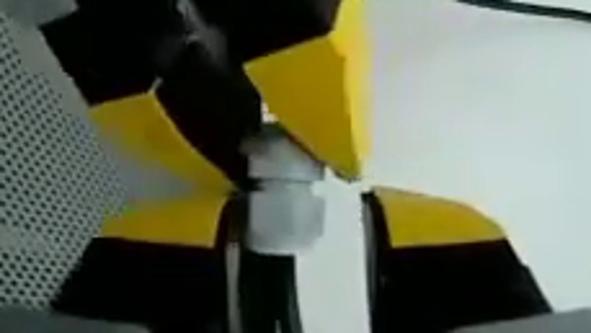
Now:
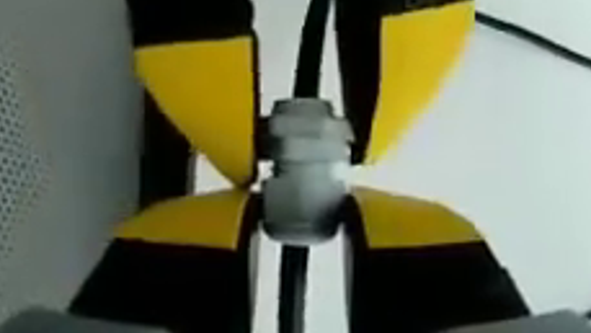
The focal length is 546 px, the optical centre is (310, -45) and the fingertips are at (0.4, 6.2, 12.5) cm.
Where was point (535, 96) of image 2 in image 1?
out of view
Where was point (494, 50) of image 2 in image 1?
[548, 36]
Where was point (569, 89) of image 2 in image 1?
out of view
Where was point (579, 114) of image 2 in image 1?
out of view
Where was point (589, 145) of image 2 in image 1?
out of view
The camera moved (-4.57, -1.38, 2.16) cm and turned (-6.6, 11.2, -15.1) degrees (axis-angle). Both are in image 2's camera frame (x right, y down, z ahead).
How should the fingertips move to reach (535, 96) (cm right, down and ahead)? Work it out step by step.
Same point in image 1: out of view, so can't triangulate
Depth by eye ≈ 31.1 cm
Right of the camera ≈ 14.0 cm
Down from the camera ≈ 8.8 cm
Offset = (right, down, depth) − fingertips = (14.0, 8.8, 31.1) − (0.4, 6.2, 12.5) = (13.6, 2.6, 18.6) cm
Would closing now pinch that exact spot? no
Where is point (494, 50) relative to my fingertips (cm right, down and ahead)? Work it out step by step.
Same point in image 1: (548, 36)
Lens distortion: significant, but it mostly cancels in the depth
Corrected for the turn = (548, 36) rotated by (6.6, -11.2, 15.1) degrees = (409, 12)
Shift in x = 409 − 494 = -85 px
Pixels from centre = 409 − 310 = 99 px
Depth = (focal length × move right − pixels from centre × move ahead) / shift = (546 × (-4.57) − 99 × 2.16) / (-85) = (-2495.22 − 213.84) / (-85) = -2709.06 / (-85) = 31.9 cm
Right of the camera ≈ 11.3 cm
Down from the camera ≈ 5.9 cm
Offset = (right, down, depth) − fingertips = (11.3, 5.9, 31.9) − (0.4, 6.2, 12.5) = (10.9, -0.3, 19.4) cm
Would closing now pinch that exact spot? no
